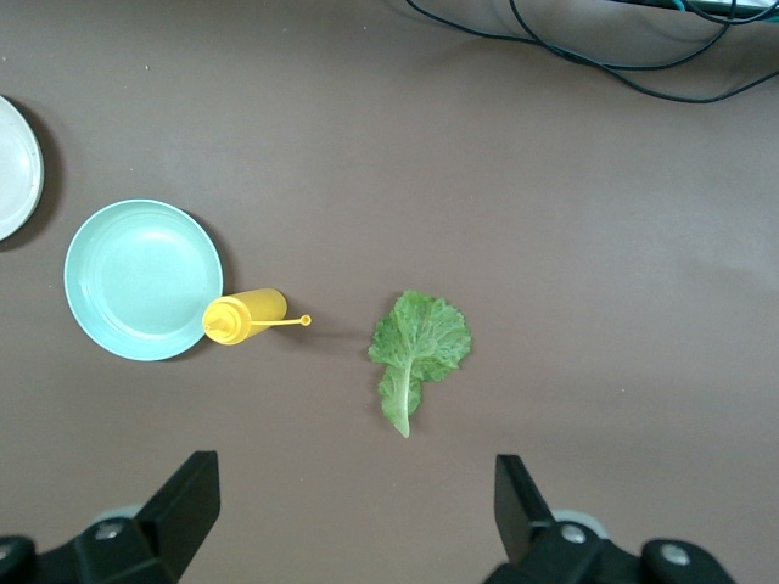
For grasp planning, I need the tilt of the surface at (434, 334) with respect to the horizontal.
12 degrees
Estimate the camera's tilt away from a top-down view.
5 degrees
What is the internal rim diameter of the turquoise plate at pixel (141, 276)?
0.18 m
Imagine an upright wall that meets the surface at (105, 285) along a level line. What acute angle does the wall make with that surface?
84 degrees
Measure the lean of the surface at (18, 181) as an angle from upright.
87 degrees
